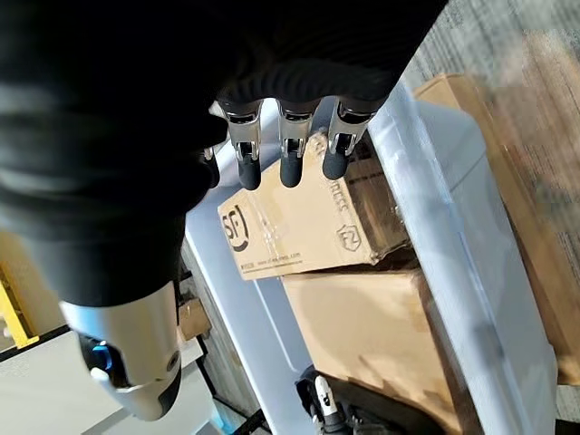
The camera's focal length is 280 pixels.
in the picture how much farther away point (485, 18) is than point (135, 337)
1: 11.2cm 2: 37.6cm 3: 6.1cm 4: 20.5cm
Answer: 2: 37.6cm
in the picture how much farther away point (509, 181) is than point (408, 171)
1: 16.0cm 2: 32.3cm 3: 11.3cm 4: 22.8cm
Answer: 4: 22.8cm
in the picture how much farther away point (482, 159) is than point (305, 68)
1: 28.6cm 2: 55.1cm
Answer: 1: 28.6cm
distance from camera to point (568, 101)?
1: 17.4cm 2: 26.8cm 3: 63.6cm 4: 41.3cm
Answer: 4: 41.3cm
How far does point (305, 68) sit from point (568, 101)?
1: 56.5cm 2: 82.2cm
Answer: 1: 56.5cm
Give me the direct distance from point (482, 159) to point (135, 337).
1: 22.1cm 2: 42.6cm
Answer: 2: 42.6cm
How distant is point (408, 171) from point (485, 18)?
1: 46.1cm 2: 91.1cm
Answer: 1: 46.1cm
